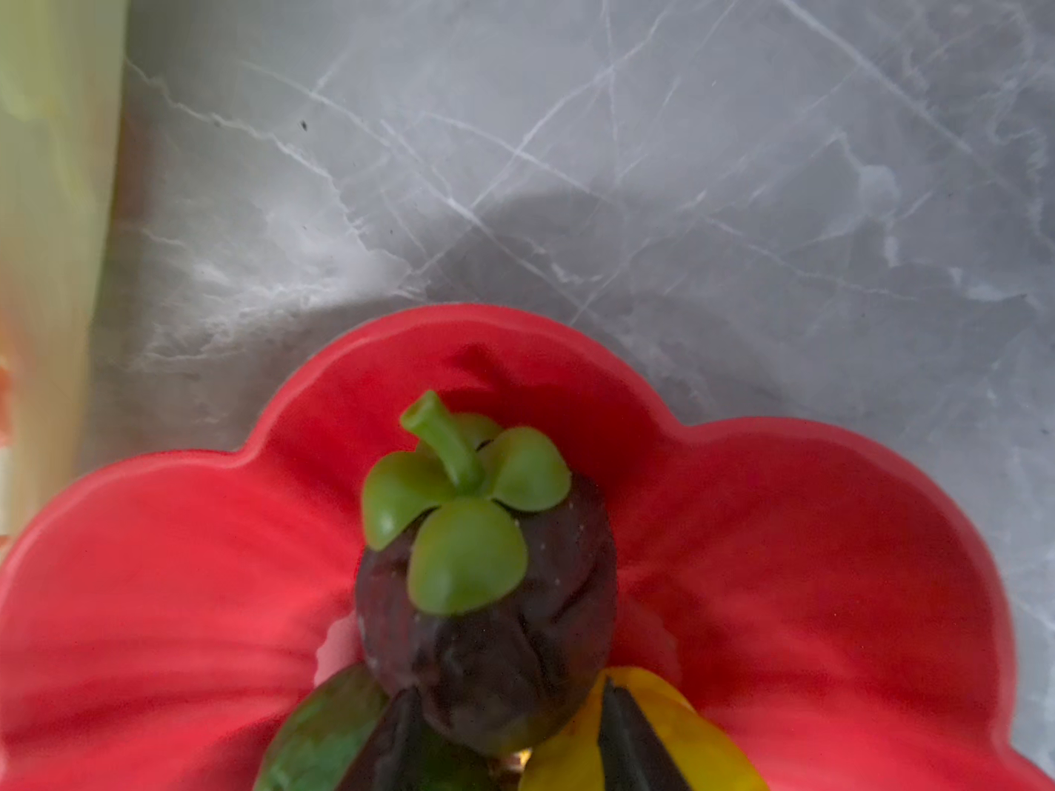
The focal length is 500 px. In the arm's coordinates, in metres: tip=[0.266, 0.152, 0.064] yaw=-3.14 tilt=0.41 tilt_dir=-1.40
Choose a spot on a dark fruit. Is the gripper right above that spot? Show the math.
Dark fruit: pixel (487, 638)
Where the gripper would land: (498, 718)
Gap right in the image ≈ -0.002 m
Gap up in the image ≈ 0.018 m
Image right, in the arm's axes = (cos(yaw), sin(yaw)) = (cos(-3.14), sin(-3.14)) = (-1.000, -0.002)
Image up, in the arm's axes = (-sin(yaw), cos(yaw)) = (0.002, -1.000)
Move = gap right × image right + gap up × image up = -0.002 × (-1.000, -0.002) + 0.018 × (0.002, -1.000) = (0.002, -0.018) m
Target = tip + move = (0.266, 0.152) + (0.002, -0.018) = (0.268, 0.134) m
Distance to move = √(0.002² + (-0.018)²) = 0.018 m
Lined up (within 0.02 m)? 0.018 < 0.02, so yes
